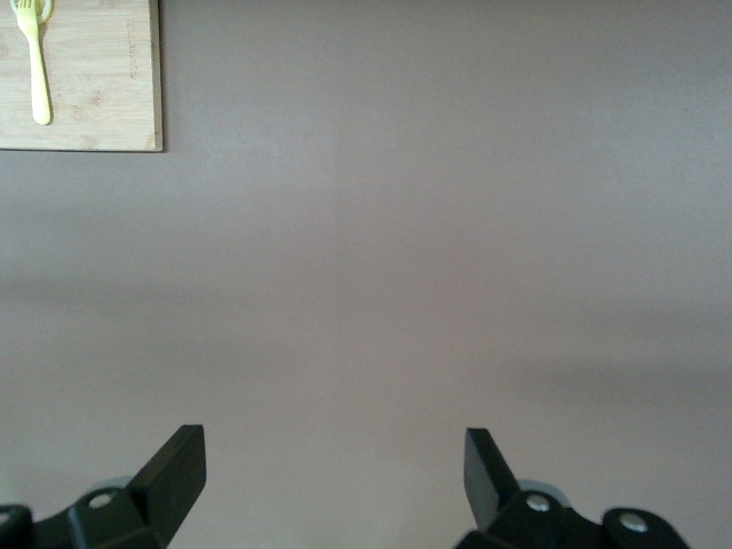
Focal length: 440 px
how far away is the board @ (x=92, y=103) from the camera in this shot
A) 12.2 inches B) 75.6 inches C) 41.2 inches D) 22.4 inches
D
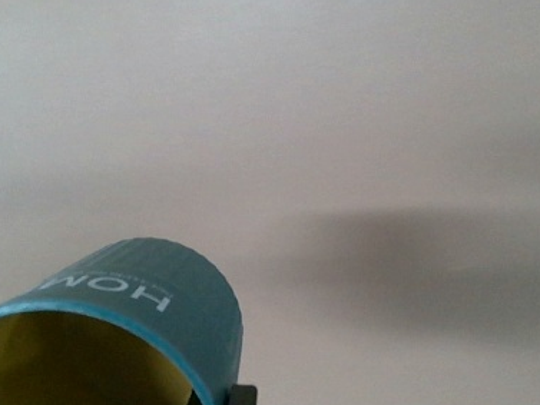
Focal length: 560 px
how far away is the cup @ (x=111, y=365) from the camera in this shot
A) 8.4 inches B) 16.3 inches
A
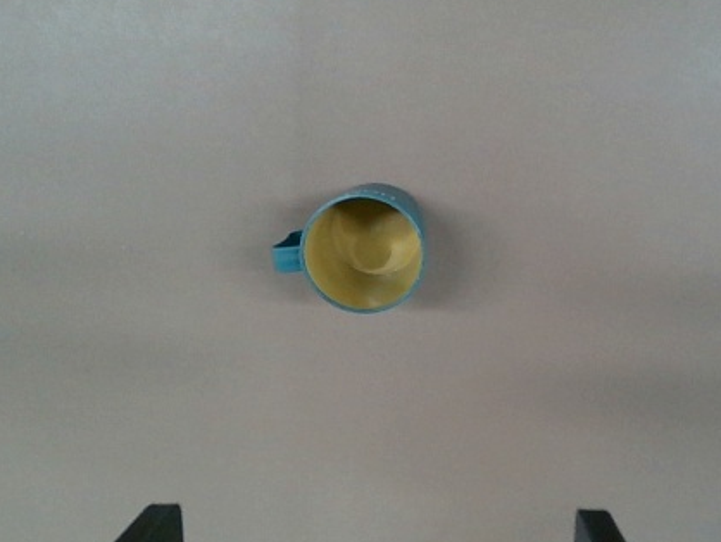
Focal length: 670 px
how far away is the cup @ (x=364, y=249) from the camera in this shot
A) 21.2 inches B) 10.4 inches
A
